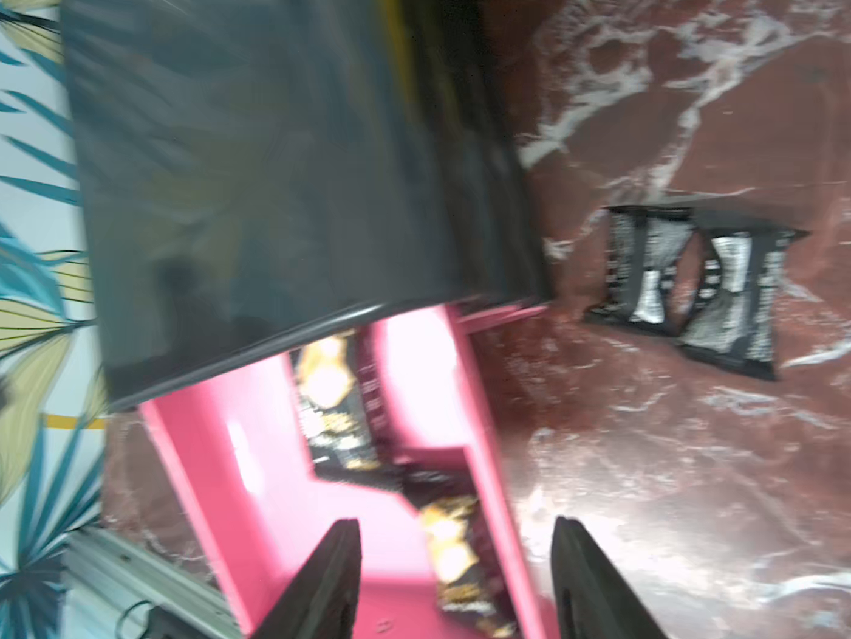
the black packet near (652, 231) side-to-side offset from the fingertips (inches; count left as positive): -4.3
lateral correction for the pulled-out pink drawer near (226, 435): left
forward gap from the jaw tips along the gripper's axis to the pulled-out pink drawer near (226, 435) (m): 0.111
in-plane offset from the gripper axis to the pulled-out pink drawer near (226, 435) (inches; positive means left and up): (5.0, -2.9)
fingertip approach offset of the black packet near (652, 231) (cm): 16.1
